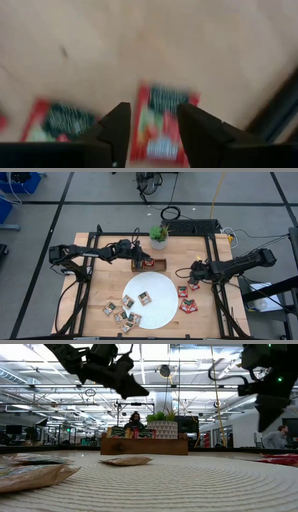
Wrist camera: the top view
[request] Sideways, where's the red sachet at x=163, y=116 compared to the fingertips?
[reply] 1.6 cm to the right
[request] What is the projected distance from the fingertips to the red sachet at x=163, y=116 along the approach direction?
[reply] 5.5 cm
